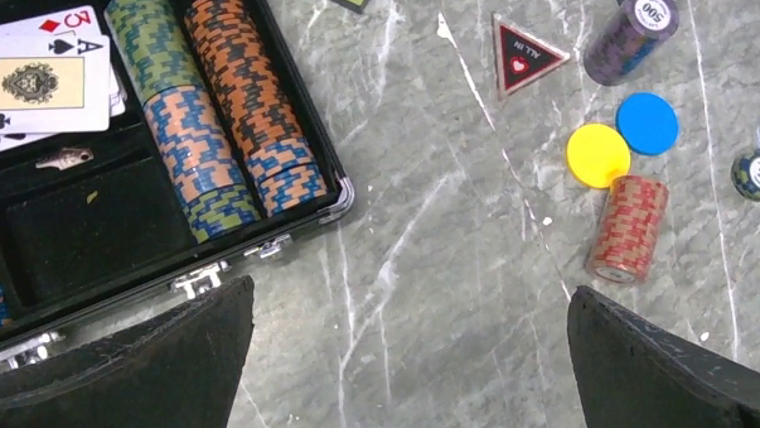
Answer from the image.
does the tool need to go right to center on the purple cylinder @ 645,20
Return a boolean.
true
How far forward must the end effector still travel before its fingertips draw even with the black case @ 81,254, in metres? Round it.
That'd be 0.11 m.
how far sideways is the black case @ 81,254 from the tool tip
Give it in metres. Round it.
About 0.21 m to the left, I think.
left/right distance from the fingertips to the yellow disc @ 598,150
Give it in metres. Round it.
Roughly 0.13 m to the right for the yellow disc @ 598,150.
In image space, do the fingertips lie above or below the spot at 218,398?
In the photo, the fingertips are above the spot at 218,398.
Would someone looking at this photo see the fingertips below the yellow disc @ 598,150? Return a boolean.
True.
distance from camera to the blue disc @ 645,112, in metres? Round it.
Roughly 0.42 m from the viewpoint.
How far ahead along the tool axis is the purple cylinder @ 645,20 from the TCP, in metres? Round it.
Something like 0.26 m.
